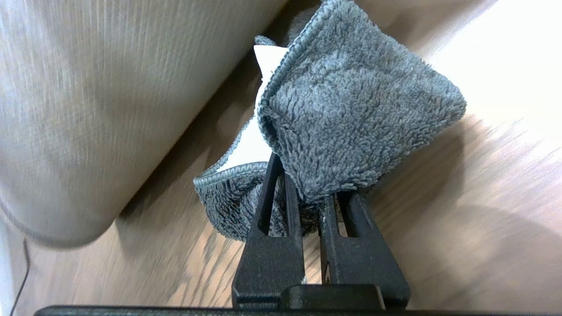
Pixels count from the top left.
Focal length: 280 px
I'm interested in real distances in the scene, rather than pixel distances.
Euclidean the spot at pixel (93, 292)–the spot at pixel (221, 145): 417 millimeters
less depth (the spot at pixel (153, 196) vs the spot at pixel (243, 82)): The spot at pixel (243, 82)
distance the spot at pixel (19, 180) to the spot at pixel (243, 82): 207 millimeters
